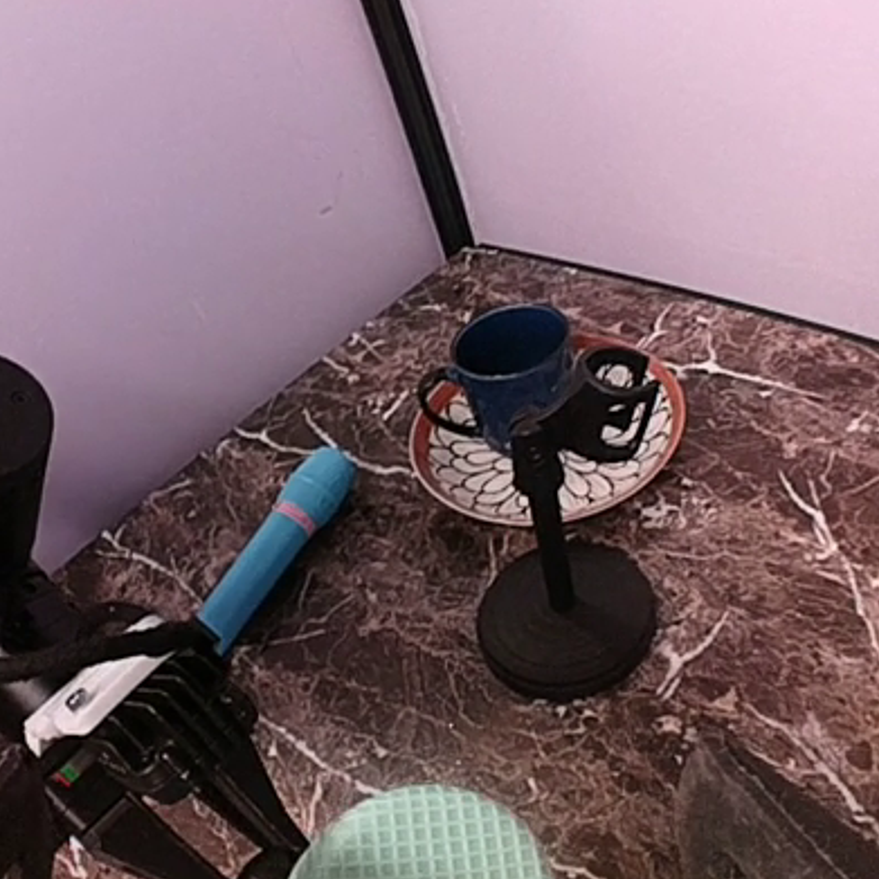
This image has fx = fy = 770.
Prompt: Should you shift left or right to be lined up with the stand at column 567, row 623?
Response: Right.

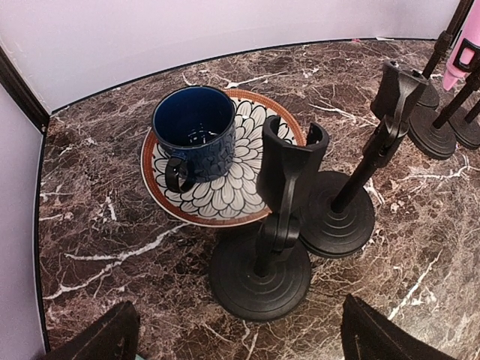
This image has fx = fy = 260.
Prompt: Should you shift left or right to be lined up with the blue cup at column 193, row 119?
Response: Left.

